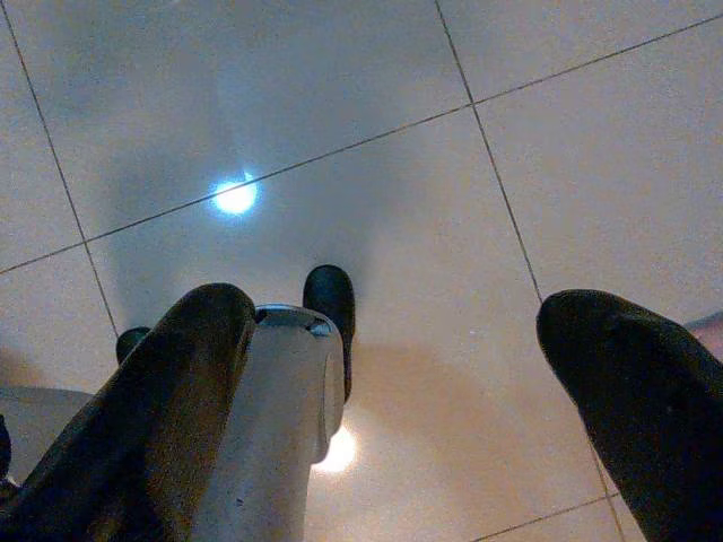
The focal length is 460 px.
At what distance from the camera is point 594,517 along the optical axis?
635 millimetres

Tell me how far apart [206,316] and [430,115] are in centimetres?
57.8

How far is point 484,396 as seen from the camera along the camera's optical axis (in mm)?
631

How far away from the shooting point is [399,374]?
2.077ft

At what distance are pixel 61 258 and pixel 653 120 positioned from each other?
825mm

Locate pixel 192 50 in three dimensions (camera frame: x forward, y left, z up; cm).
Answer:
(61.1, 22.7, 29.0)

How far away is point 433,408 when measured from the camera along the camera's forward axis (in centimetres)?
63.4

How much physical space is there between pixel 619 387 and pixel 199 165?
0.622 m

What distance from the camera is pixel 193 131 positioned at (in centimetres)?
61.6

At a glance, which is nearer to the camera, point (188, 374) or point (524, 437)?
point (188, 374)

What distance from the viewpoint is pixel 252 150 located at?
62.0cm

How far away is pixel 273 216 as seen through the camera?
2.062 ft

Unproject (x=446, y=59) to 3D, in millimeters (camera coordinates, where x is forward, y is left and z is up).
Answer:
(610, -114, 276)

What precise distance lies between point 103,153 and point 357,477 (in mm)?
567

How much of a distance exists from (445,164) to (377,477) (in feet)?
1.452

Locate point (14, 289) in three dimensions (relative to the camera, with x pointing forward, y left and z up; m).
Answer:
(0.629, 0.480, -0.033)

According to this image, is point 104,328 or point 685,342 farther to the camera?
point 104,328

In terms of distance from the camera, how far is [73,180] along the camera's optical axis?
0.619 meters

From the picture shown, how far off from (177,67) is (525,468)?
2.384 feet

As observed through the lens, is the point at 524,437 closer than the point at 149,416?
No

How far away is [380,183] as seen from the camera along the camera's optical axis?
614 millimetres
